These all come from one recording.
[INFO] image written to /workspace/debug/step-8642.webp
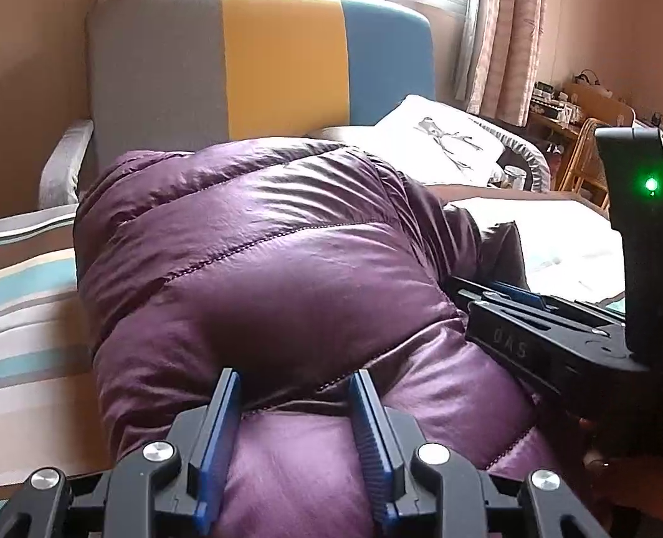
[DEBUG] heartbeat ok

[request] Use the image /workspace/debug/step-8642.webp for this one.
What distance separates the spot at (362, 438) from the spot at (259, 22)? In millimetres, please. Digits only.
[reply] 1102
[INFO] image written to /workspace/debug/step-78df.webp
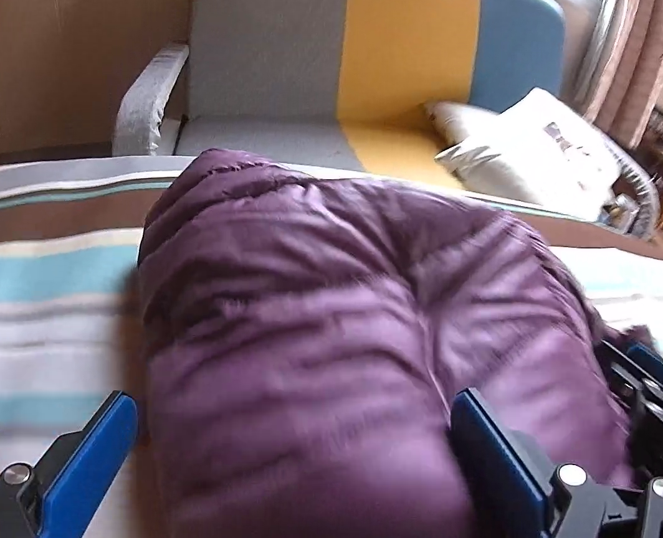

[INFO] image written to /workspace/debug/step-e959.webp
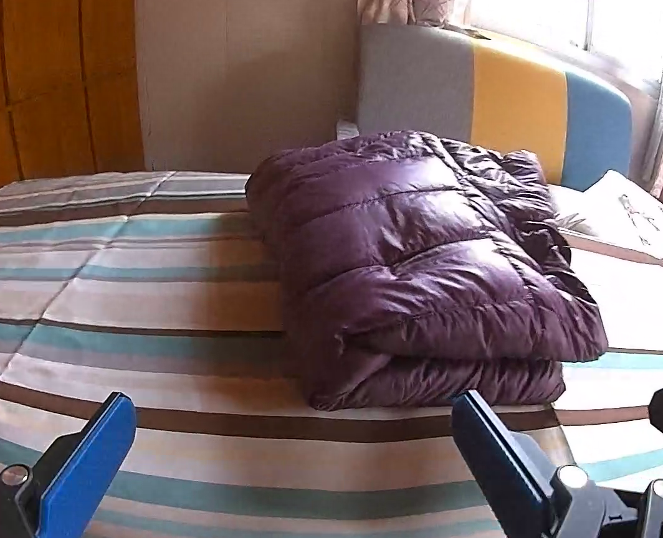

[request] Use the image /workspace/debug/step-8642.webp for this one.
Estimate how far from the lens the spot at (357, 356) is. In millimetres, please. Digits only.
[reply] 136
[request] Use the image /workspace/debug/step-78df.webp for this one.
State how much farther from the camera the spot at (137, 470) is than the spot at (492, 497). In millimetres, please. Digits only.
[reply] 62
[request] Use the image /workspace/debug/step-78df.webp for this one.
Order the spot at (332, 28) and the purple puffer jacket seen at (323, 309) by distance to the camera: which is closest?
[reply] purple puffer jacket seen at (323, 309)
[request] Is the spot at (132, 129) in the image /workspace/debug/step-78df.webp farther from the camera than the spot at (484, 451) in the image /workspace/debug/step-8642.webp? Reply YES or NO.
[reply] YES
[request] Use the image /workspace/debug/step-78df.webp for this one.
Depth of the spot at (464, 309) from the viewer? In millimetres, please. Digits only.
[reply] 151
